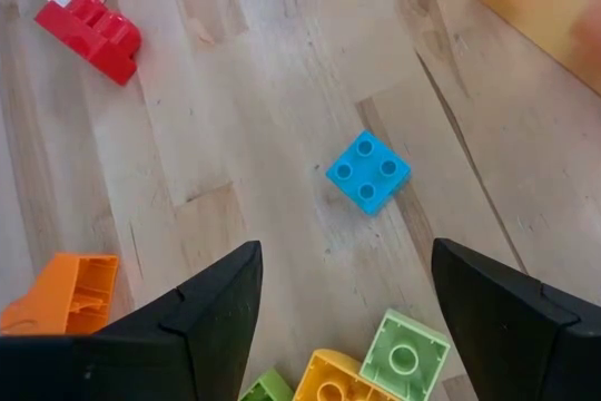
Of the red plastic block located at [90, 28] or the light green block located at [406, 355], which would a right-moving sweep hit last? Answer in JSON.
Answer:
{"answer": "the light green block"}
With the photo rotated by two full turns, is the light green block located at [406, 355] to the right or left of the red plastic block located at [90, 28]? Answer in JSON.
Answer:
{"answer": "right"}
